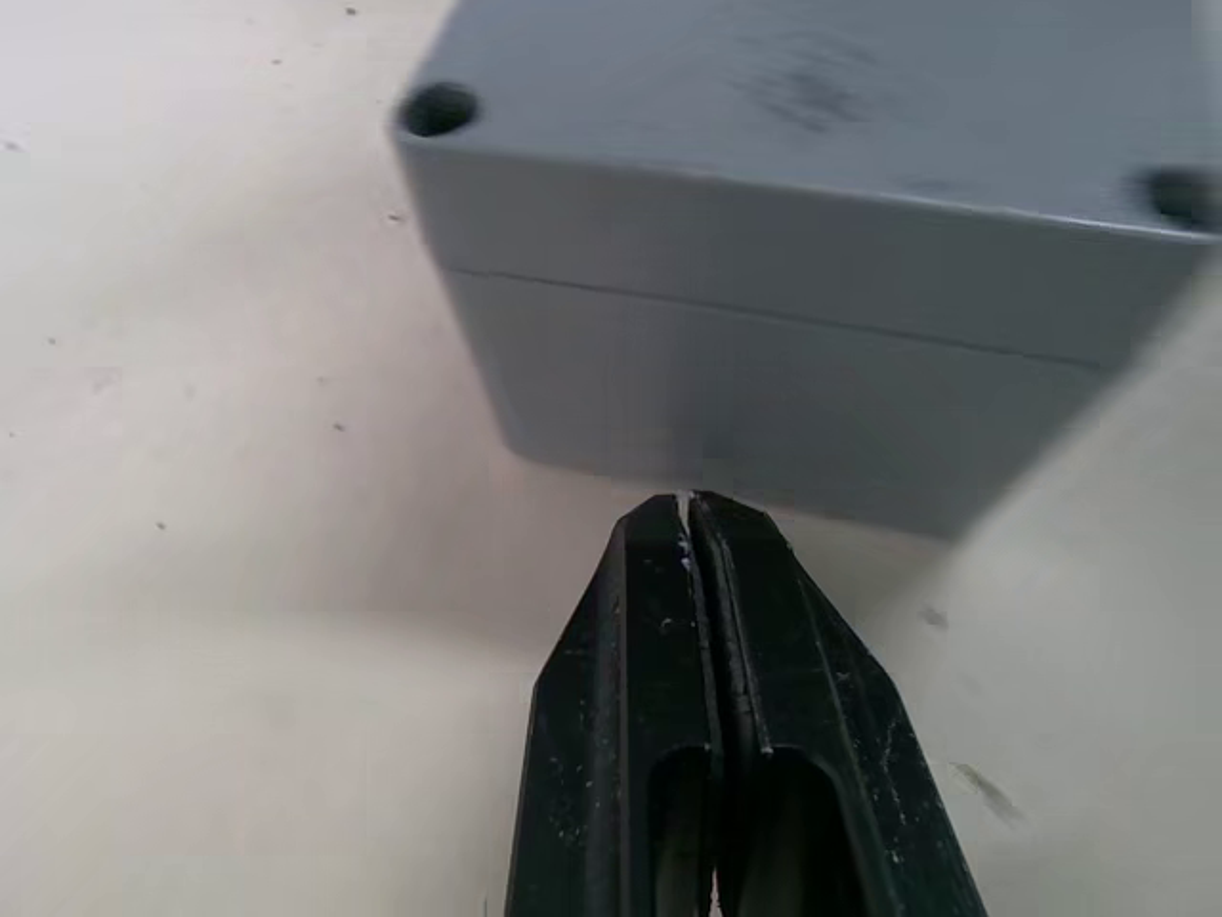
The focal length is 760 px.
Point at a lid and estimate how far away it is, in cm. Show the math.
Location: (800, 94)
Endpoints: (415, 183), (1207, 183)
Size in the image = 1207 - 415 = 792 px
Physical size ≈ 6.7 cm
Depth = focal length · physical size / size in the image = 760 · 6.7 / 792 = 6.4 cm
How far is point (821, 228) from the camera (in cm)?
6.4
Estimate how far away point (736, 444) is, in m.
0.095
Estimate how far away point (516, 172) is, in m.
0.067
